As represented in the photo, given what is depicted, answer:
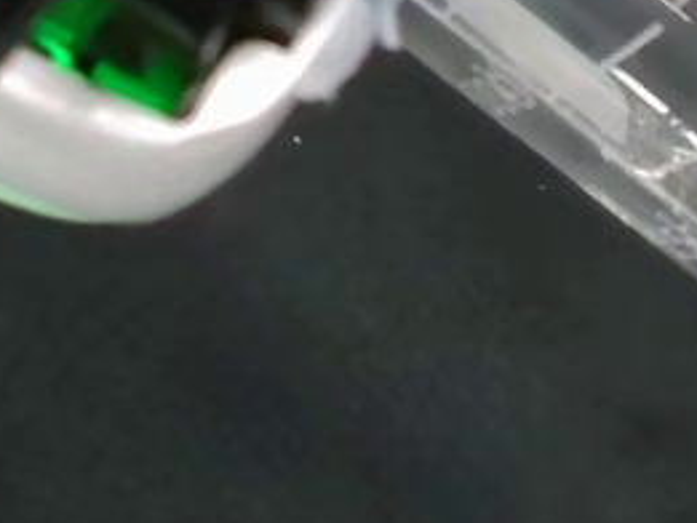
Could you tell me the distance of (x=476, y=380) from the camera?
0.273 m

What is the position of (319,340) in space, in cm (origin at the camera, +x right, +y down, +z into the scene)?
(-0.5, 1.3, 26.6)

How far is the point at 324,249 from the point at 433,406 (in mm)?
32

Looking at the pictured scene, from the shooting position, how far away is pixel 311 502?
26.4 cm

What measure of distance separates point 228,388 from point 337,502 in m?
0.026

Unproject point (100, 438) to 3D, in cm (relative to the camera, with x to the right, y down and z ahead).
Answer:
(-3.9, 2.8, 25.4)

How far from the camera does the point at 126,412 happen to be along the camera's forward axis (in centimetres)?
25.6

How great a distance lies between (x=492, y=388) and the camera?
0.899 ft

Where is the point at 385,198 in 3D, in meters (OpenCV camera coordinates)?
(0.006, -0.010, 0.271)

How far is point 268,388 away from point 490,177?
0.053 meters

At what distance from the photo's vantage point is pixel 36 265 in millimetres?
253

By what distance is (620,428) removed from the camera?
280 mm

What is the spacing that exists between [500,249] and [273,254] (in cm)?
4.0

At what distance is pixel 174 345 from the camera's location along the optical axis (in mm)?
259

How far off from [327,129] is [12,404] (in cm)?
6.7

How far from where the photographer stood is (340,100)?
0.884 feet

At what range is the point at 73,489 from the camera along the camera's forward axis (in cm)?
25.3
